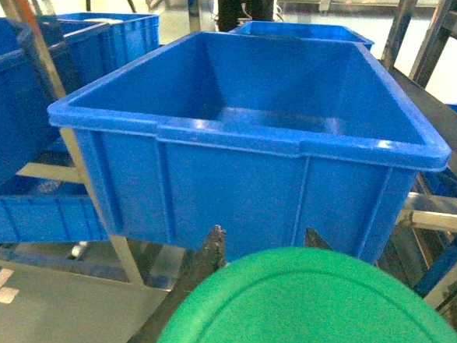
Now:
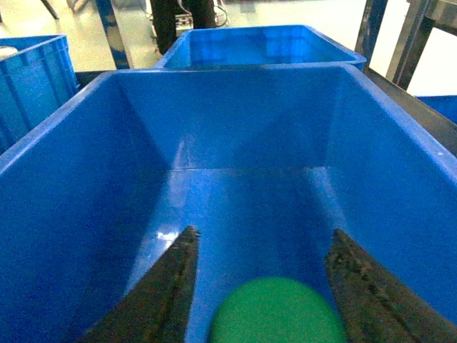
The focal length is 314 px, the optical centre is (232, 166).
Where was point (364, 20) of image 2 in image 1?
[393, 26]
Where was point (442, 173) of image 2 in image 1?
[379, 78]
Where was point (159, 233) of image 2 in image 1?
hidden
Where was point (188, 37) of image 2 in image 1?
[249, 24]
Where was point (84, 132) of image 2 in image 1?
[183, 59]
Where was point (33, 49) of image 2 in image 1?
[138, 20]
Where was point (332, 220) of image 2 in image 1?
hidden
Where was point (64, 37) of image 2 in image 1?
[158, 16]
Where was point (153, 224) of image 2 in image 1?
hidden
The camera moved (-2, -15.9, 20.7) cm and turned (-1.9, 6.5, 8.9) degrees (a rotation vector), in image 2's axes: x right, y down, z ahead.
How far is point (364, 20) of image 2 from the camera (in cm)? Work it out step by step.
Same point in image 1: (393, 26)
Lens distortion: small
Without the rotation = (393, 26) rotated by (1.9, -6.5, -8.9) degrees = (329, 0)
Shift in x = 329 - 364 = -35 px
Pixels from centre = 329 - 232 = 97 px
Depth = (focal length × move right - pixels from centre × move ahead) / shift = (314 × (-2) - 97 × 20.7) / (-35) = (-628 - 2007.9) / (-35) = -2635.9 / (-35) = 75.3 cm
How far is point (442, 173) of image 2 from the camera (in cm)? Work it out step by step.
Same point in image 1: (379, 78)
Lens distortion: small
Without the rotation = (379, 78) rotated by (1.9, -6.5, -8.9) degrees = (324, 52)
Shift in y = 52 - 173 = -121 px
Pixels from centre = 52 - 166 = -114 px
Depth = (focal length × move down - pixels from centre × move ahead) / shift = (314 × (-15.9) - (-114) × 20.7) / (-121) = (-4992.6 - (-2359.8)) / (-121) = -2632.8 / (-121) = 21.8 cm
